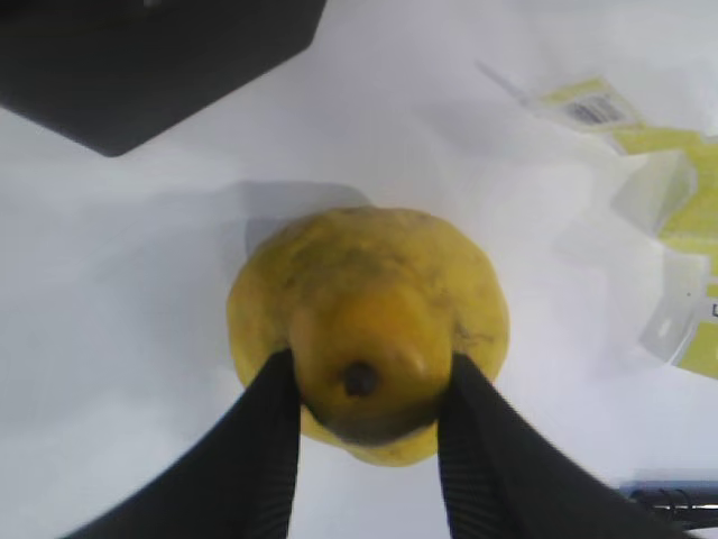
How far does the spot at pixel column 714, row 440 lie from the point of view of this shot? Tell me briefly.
Depth: 212 millimeters.
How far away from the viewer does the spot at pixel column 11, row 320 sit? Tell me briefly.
Close to 161 millimeters.
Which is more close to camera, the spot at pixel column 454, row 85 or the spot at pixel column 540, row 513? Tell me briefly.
The spot at pixel column 540, row 513.
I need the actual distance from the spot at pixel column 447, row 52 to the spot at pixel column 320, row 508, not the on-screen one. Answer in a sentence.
It's about 155 millimeters.
